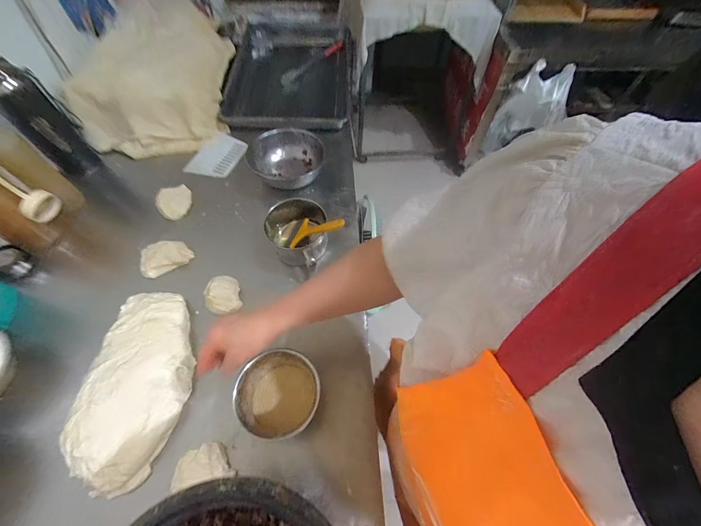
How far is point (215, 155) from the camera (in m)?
0.762
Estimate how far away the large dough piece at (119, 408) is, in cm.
52.6
